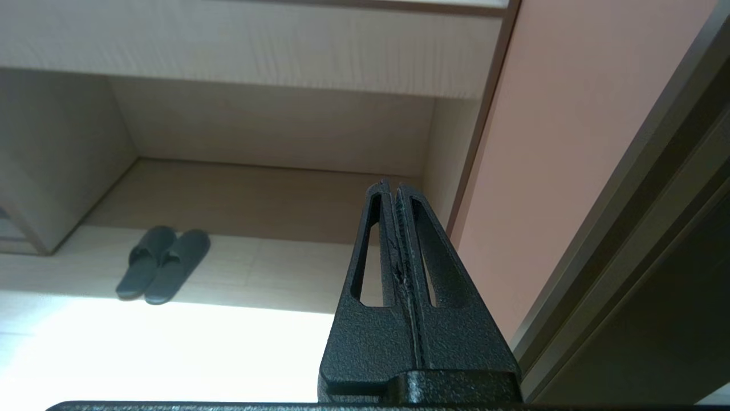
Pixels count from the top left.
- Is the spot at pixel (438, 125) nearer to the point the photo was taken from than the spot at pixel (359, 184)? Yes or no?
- Yes
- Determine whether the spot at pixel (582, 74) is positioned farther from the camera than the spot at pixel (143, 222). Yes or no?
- No
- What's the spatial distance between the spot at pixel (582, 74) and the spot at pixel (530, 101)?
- 13.7 cm
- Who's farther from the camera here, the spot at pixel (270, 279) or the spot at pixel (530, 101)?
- The spot at pixel (270, 279)
